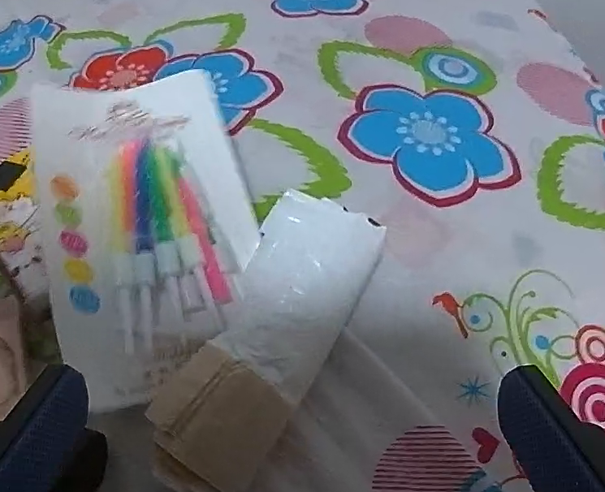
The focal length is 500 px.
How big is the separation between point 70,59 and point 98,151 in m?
0.159

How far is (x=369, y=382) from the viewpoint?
14.2 centimetres

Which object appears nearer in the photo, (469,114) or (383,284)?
(383,284)

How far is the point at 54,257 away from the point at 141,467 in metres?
0.065

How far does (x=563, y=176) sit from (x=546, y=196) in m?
0.019

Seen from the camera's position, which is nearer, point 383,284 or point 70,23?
point 383,284

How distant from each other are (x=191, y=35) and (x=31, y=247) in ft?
0.619

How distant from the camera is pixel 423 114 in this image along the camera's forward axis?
22.6cm

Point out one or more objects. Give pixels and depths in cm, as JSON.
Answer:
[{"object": "folded beige cloth", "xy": [215, 431], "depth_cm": 11.2}, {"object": "white plastic packet", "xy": [313, 289], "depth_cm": 13.6}]

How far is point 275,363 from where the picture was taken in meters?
0.123

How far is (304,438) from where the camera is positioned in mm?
131

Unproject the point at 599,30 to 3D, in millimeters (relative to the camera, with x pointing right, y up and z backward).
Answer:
(408, 289, -549)

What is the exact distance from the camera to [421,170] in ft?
0.657

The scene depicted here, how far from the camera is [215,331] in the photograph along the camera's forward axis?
133mm

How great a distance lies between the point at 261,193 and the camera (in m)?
0.191

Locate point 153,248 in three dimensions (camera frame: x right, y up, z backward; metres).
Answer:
(-0.043, -0.001, -0.139)

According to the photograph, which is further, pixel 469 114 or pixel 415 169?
pixel 469 114

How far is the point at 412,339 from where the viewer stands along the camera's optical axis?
151 mm
